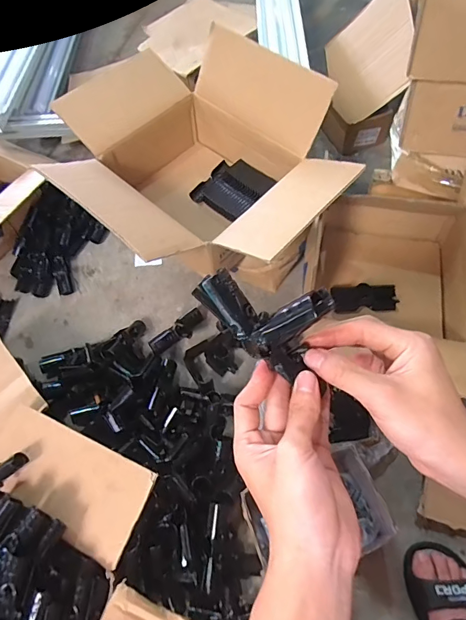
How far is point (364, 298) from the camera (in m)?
0.855
